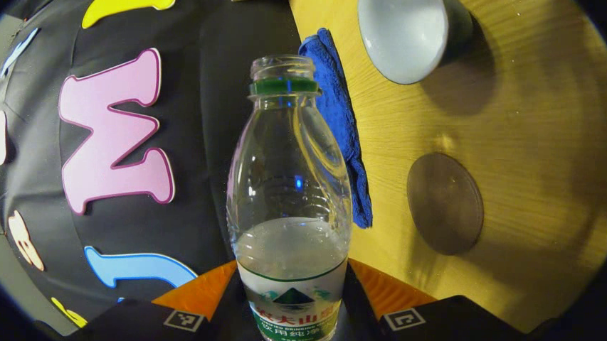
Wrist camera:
what depth is point (129, 139) at
Tell me briefly. The scene depth at point (129, 139) is 0.338 metres.
what depth is point (372, 82) at
Tell me briefly. The scene depth at point (372, 82) is 0.203 metres.
what depth is point (189, 219) at
Tell me briefly. The scene depth at point (189, 219) is 0.387 metres.
what depth is point (326, 303) at
Tell me briefly. The scene depth at point (326, 303) is 0.102 metres.
